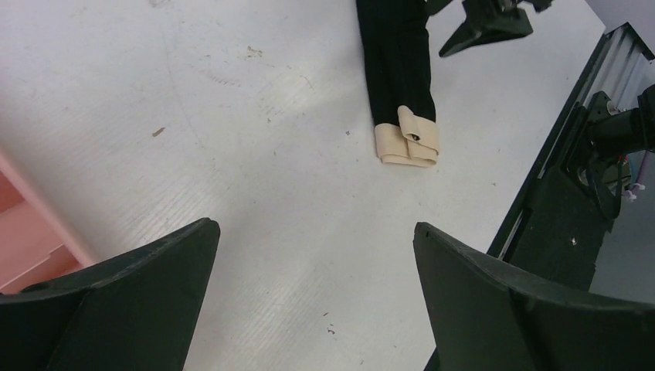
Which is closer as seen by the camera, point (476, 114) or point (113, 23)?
point (113, 23)

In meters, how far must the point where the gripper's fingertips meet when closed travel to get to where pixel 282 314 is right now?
0.18

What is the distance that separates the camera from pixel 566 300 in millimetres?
64

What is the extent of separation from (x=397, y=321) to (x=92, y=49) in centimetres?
37.9

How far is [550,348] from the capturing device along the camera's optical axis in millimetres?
58

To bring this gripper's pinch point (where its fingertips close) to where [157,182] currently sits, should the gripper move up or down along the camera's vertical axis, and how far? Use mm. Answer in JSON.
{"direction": "up", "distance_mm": 24}

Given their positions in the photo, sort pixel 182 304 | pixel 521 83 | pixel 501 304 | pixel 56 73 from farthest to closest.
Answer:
pixel 521 83 > pixel 56 73 > pixel 182 304 > pixel 501 304

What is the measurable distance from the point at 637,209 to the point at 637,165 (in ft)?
0.27

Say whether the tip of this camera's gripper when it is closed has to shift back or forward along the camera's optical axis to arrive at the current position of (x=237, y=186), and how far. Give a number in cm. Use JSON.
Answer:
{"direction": "forward", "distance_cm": 15.7}

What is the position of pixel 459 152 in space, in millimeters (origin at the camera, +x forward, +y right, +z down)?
(418, 167, -47)

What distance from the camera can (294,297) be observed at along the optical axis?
306 mm

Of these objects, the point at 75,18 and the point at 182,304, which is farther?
the point at 75,18

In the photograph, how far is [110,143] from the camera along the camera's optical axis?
0.28 meters

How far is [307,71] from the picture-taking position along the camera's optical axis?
0.36 meters

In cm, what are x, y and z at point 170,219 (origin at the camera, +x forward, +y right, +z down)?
(28.1, -13.1, 2.5)

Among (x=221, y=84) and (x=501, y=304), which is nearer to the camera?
(x=501, y=304)

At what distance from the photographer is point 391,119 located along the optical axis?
36.8cm

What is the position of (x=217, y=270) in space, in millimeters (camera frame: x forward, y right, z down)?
(286, -93, 69)

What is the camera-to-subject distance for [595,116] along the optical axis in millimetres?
535

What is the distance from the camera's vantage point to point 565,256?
44.9cm

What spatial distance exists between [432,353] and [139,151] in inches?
13.58

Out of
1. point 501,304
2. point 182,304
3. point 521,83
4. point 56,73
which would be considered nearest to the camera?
point 501,304

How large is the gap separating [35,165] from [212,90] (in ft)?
0.50

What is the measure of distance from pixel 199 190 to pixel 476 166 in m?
0.33

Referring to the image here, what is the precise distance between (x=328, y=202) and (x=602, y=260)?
42.8 cm

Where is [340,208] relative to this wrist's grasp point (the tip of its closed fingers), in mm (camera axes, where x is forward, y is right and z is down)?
(192, 20, 2)

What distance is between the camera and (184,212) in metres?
0.29
